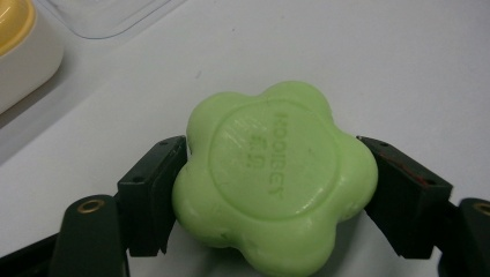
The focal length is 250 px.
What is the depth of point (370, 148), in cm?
8.2
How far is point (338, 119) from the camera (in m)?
0.118
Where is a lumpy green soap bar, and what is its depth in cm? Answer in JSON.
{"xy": [277, 176], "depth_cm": 6.0}
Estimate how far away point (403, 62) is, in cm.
13.2
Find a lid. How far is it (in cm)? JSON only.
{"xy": [14, 31], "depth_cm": 9.9}
